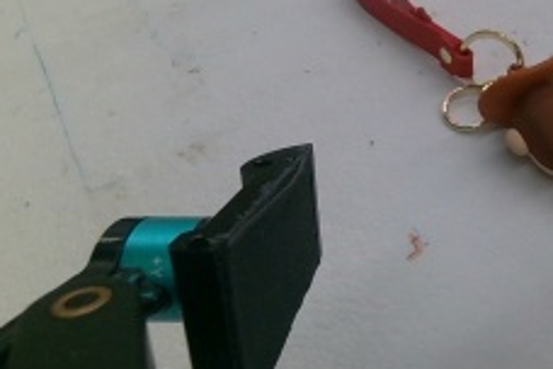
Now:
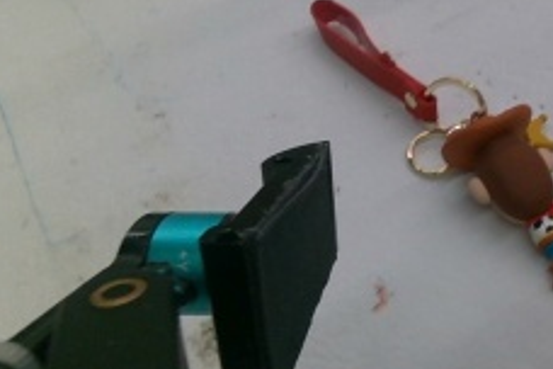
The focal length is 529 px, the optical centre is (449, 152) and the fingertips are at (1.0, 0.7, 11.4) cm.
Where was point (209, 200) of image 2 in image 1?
[242, 152]
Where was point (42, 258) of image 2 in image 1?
[81, 203]
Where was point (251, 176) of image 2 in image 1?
[286, 129]
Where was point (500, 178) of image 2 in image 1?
[539, 130]
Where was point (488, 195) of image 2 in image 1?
[526, 147]
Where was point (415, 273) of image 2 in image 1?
[451, 224]
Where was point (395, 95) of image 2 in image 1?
[429, 52]
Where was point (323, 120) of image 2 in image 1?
[357, 75]
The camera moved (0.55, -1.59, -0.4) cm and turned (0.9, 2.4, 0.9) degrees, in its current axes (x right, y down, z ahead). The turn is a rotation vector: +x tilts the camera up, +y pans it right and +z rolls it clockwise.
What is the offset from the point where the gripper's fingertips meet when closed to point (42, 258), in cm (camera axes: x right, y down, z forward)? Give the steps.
Match in image 1: (81, 203)
Lens distortion: small
With the camera's turn undone = (81, 203) rotated by (-0.9, -2.4, -0.9) degrees = (47, 219)
Parallax in y = 219 - 258 = -39 px
Pixels from centre = 219 - 152 = 67 px
Depth = (focal length * move down - pixels from centre * move ahead) / parallax = (529 * (-1.59) - 67 * (-0.4)) / (-39) = (-841.11 - (-26.8)) / (-39) = -814.31 / (-39) = 20.9 cm
Right of the camera ≈ -16.3 cm
Down from the camera ≈ 4.2 cm
Offset = (right, down, depth) - fingertips = (-16.3, 4.2, 20.9) - (1.0, 0.7, 11.4) = (-17.3, 3.5, 9.5) cm
Between the fingers? no
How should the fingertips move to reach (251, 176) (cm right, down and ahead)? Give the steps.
Match in image 1: (286, 129)
Lens distortion: small
With the camera's turn undone = (286, 129) rotated by (-0.9, -2.4, -0.9) degrees = (261, 140)
Parallax in y = 140 - 176 = -36 px
Pixels from centre = 140 - 152 = -12 px
Depth = (focal length * move down - pixels from centre * move ahead) / parallax = (529 * (-1.59) - (-12) * (-0.4)) / (-36) = (-841.11 - 4.8) / (-36) = -845.91 / (-36) = 23.5 cm
Right of the camera = (x - centre x) * depth / focal length = (251 - 449) * 23.5 / 529 = -8.8 cm
Down from the camera = (y - centre y) * depth / focal length = (176 - 152) * 23.5 / 529 = 1.1 cm
Offset = (right, down, depth) - fingertips = (-8.8, 1.1, 23.5) - (1.0, 0.7, 11.4) = (-9.8, 0.4, 12.1) cm
Between the fingers? no
